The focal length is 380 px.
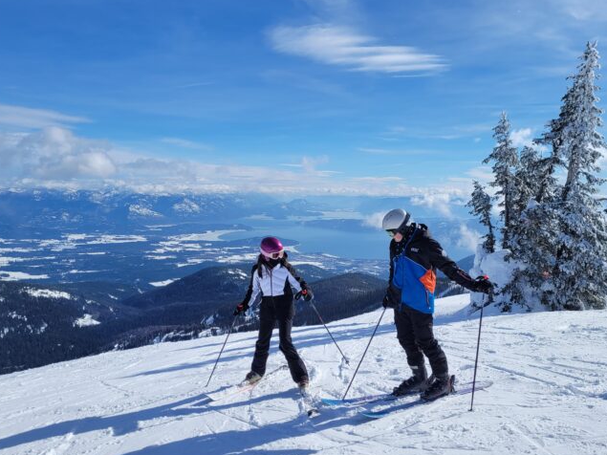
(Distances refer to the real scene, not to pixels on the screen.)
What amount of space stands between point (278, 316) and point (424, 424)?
271cm

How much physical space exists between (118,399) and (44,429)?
48.6 inches

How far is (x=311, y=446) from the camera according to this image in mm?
4293

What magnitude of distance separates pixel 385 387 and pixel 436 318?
48.3 feet

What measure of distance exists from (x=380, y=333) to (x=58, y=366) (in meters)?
10.2

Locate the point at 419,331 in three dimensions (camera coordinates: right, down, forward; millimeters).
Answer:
(1533, 1371, 4960)

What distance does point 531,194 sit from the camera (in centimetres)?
2320

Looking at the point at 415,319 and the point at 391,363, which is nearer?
the point at 415,319

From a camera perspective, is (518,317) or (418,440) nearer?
(418,440)

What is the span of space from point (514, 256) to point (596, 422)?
15807 mm

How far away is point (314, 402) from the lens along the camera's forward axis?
18.3ft

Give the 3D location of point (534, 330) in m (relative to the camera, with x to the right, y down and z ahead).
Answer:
(6.12, 2.72, 9.71)

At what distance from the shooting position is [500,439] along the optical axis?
3.95 meters

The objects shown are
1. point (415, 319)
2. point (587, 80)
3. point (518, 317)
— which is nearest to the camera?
point (415, 319)

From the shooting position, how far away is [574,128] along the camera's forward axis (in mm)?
17119

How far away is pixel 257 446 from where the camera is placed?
446 cm

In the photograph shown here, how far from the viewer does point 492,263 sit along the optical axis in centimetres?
2016

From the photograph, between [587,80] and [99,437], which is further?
[587,80]

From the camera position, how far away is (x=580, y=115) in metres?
16.8

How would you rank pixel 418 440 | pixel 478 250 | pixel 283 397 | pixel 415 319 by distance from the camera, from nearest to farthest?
pixel 418 440 → pixel 415 319 → pixel 283 397 → pixel 478 250

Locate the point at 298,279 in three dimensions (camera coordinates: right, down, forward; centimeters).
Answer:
(-6, 84, 614)

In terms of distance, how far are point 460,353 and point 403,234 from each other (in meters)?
4.42

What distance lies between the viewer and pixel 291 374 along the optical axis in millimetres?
6564
